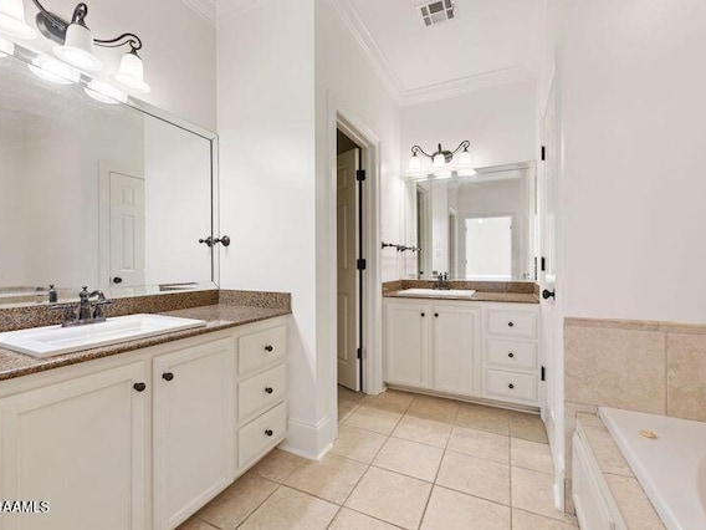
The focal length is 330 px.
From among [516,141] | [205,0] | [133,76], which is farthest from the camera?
[516,141]

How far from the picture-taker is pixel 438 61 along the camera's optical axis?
8.93 ft

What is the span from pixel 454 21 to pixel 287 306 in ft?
7.27

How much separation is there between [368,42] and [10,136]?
2.21 m

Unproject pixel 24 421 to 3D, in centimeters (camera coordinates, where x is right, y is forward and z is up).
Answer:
(-89, 84, -42)

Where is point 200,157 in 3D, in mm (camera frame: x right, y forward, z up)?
(-989, 2073, 695)

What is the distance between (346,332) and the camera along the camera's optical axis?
9.43 feet

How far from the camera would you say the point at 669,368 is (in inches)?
51.4

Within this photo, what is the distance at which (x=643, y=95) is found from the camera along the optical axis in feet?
4.33

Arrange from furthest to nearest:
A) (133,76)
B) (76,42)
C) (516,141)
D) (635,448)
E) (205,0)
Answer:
1. (516,141)
2. (205,0)
3. (133,76)
4. (76,42)
5. (635,448)

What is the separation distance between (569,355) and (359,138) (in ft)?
6.35

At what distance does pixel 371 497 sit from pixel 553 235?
1.55 metres

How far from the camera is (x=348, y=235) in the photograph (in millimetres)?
2852

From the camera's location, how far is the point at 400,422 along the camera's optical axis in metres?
2.30

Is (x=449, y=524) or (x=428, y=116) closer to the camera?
(x=449, y=524)

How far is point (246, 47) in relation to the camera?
2028 mm

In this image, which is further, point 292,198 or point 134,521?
point 292,198

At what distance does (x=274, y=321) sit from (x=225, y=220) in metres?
0.78

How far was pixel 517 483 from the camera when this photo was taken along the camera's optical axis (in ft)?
5.52

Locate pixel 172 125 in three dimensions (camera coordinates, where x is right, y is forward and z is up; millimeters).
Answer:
(-1085, 1909, 835)

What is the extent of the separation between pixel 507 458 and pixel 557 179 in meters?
1.53

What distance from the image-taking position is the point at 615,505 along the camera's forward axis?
904 millimetres

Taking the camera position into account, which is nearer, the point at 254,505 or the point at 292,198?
the point at 254,505
